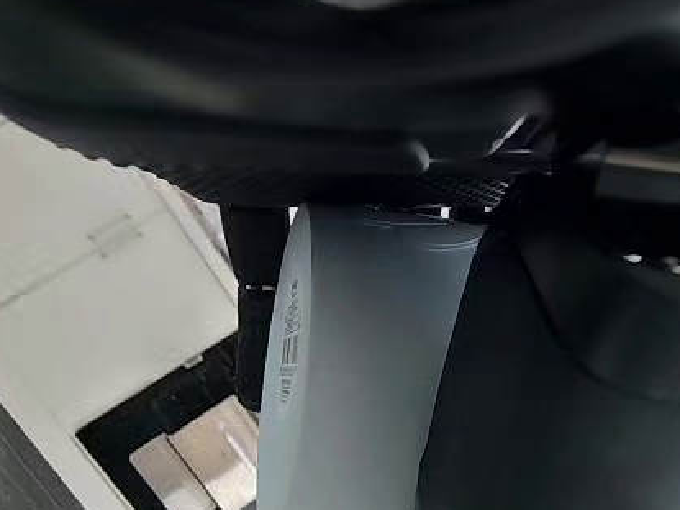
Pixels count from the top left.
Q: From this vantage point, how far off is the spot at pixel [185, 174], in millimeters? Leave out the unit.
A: 89
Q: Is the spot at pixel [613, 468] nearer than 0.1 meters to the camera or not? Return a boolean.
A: True
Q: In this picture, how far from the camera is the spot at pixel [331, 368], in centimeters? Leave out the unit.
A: 8.5
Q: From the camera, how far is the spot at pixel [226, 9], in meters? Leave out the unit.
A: 0.052
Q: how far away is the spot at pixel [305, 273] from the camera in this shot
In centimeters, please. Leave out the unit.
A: 9.3
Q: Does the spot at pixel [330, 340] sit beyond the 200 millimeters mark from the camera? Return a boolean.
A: False
